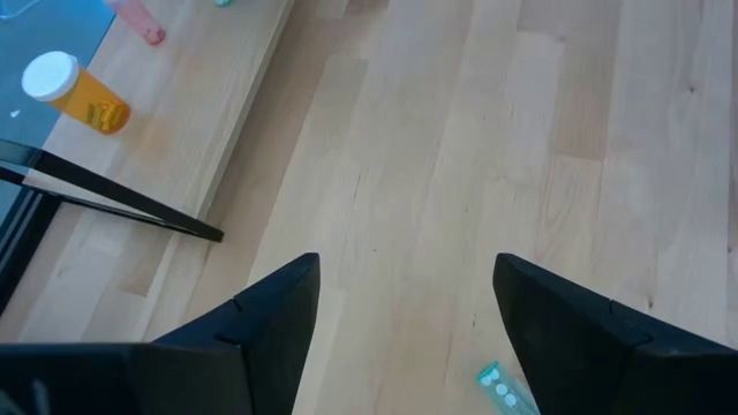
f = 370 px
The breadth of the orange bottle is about 4.0 centimetres.
